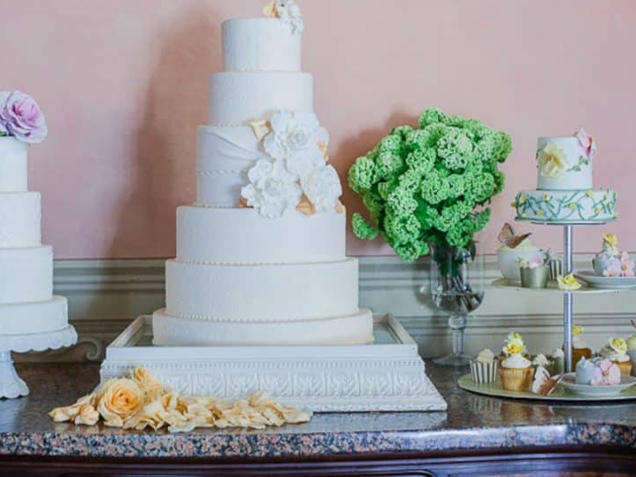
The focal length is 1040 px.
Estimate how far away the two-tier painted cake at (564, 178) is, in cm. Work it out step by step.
Endpoints: (511, 202), (617, 202)
Real span: about 27.8 cm
Apparent span = 617 - 511 = 106 px
Distance from the camera = focal length * real span / apparent span = 1040 * 27.8 / 106 = 272.8 cm
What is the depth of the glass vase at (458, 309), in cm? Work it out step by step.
Endpoints: (455, 247), (460, 367)
Real span: about 36.3 cm
Apparent span = sqrt((460 - 455)^2 + (367 - 247)^2) = 120 px
Distance from the camera = focal length * real span / apparent span = 1040 * 36.3 / 120 = 314.6 cm
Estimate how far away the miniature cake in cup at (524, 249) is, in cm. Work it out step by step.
Endpoints: (510, 223), (510, 283)
Real span: about 16.9 cm
Apparent span = 283 - 223 = 60 px
Distance from the camera = focal length * real span / apparent span = 1040 * 16.9 / 60 = 292.9 cm
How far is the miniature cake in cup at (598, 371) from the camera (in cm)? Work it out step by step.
Endpoints: (574, 372), (620, 371)
Real span: about 11.8 cm
Apparent span = sqrt((620 - 574)^2 + (372 - 371)^2) = 46 px
Distance from the camera = focal length * real span / apparent span = 1040 * 11.8 / 46 = 266.8 cm
